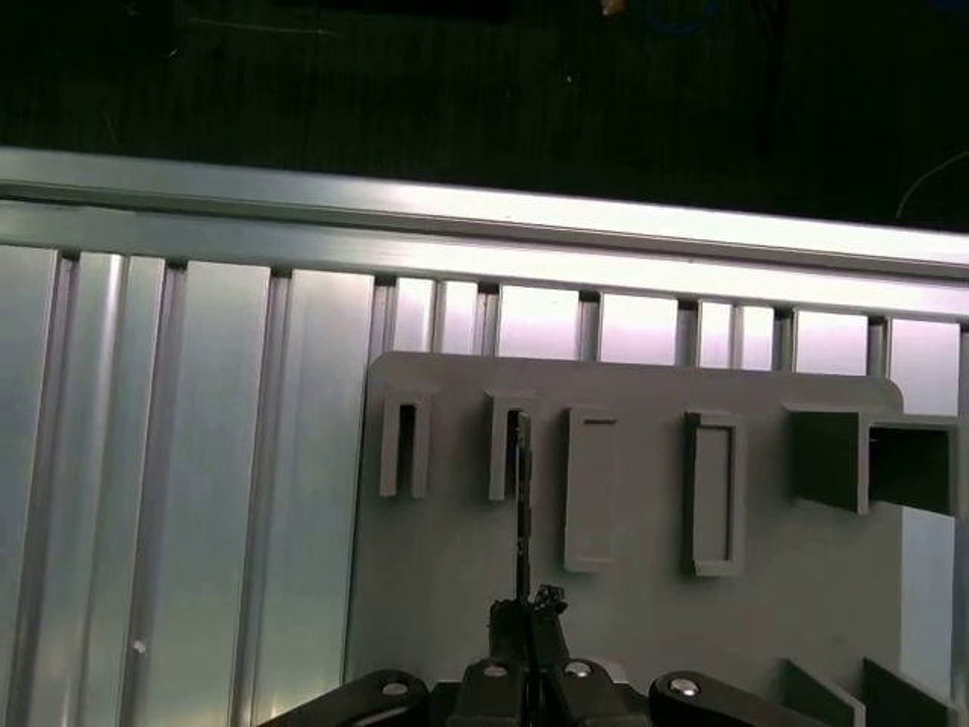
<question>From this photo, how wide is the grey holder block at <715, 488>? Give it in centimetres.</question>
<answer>I'd say 2.1 centimetres.</answer>
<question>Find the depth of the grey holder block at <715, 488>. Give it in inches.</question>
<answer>It's 8.5 inches away.</answer>
